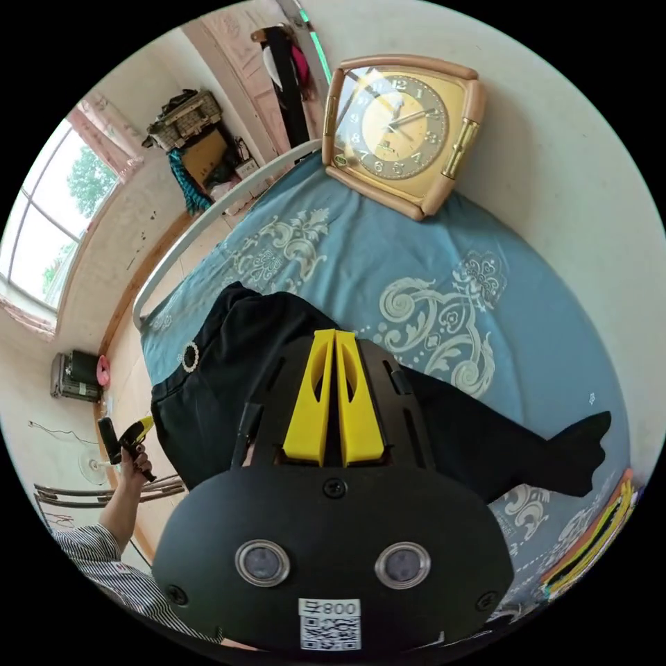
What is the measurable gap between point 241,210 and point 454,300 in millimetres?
2249

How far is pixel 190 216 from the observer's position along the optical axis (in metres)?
1.859

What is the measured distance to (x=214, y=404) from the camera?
0.378m

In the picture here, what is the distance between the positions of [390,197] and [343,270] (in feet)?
0.805

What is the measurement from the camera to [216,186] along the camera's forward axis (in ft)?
4.231

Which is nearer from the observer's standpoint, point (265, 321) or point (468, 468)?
point (468, 468)

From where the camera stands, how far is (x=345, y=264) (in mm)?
417

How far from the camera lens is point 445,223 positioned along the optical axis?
379 mm

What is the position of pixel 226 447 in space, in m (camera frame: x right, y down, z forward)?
(-0.244, 0.241, 0.351)

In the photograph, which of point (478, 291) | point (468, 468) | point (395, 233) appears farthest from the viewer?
point (395, 233)

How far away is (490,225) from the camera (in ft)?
1.150

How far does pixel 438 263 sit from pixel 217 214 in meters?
0.650

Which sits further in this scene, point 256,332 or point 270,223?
point 270,223

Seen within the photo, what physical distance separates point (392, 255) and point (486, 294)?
0.220 m

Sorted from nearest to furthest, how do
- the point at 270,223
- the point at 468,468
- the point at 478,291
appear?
the point at 468,468, the point at 478,291, the point at 270,223

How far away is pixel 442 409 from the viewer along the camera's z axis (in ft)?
0.963

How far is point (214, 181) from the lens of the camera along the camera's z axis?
1.255 meters

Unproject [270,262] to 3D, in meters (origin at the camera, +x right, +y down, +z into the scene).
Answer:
(-0.173, -0.199, 0.470)

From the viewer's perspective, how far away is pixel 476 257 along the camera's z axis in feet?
1.130

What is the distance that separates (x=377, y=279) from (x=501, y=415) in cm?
36.4

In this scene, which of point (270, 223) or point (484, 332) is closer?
point (484, 332)

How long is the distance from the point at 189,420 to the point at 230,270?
426 mm

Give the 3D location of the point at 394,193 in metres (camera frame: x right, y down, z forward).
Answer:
(0.149, -0.371, 0.406)
